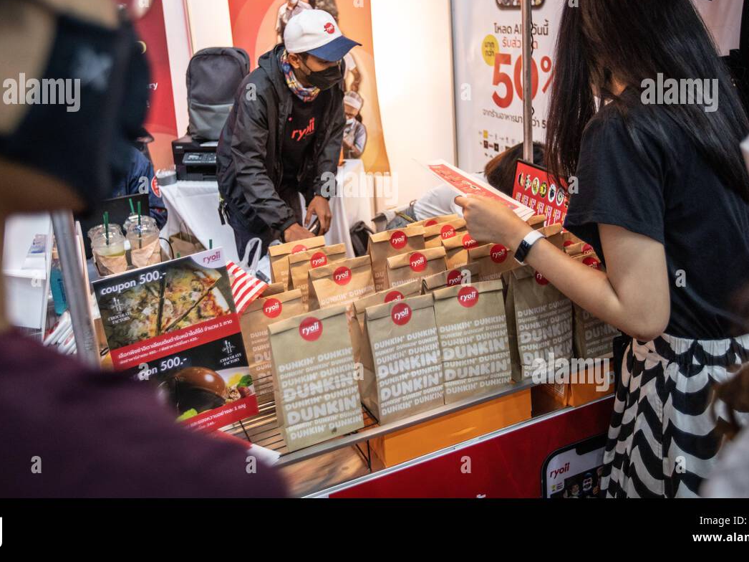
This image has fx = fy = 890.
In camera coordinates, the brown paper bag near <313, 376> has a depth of 151 centimeters.
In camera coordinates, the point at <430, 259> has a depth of 170 centimeters.
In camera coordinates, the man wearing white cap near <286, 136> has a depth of 321 centimeters.
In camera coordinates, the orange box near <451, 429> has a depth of 164 centimeters.
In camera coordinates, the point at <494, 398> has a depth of 166 centimeters.
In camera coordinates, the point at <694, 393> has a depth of 152 centimeters.
